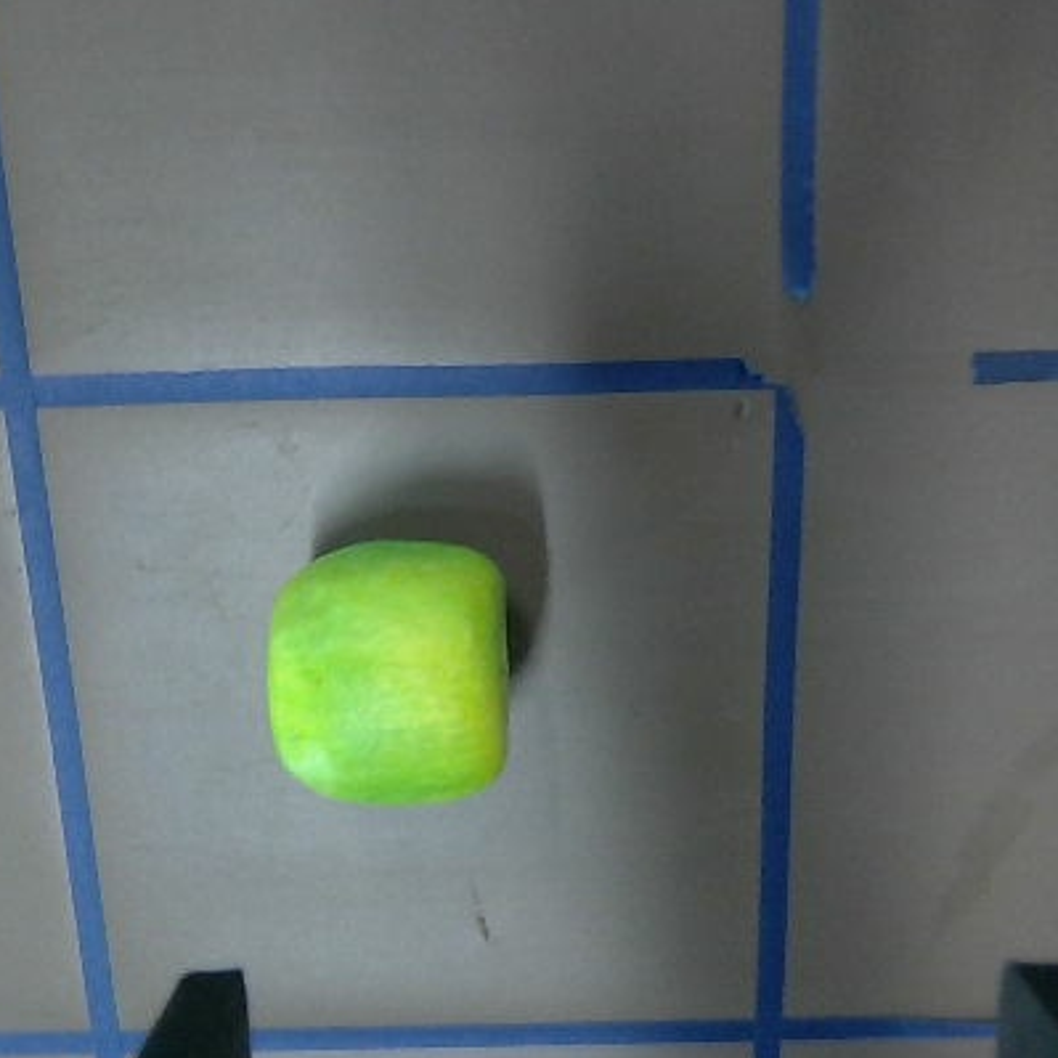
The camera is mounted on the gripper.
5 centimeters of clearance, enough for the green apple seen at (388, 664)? Nope.
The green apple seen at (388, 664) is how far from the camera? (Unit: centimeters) ~33.2 centimeters.
